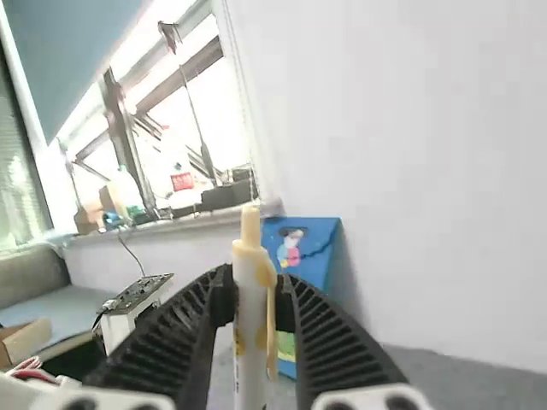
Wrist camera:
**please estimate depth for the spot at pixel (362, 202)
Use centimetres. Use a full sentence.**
Measured from the camera, the spot at pixel (362, 202) is 61.7 cm away.

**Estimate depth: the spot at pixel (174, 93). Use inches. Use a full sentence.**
The camera sees the spot at pixel (174, 93) at a depth of 45.1 in.

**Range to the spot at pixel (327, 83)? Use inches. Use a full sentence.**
The range from the camera to the spot at pixel (327, 83) is 24.3 in.

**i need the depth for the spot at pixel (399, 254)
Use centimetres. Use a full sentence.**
The distance from the camera to the spot at pixel (399, 254) is 58.7 cm.

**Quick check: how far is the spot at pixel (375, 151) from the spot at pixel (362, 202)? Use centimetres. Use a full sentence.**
The Euclidean distance from the spot at pixel (375, 151) to the spot at pixel (362, 202) measures 8.6 cm.

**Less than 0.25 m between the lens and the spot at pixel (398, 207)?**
no

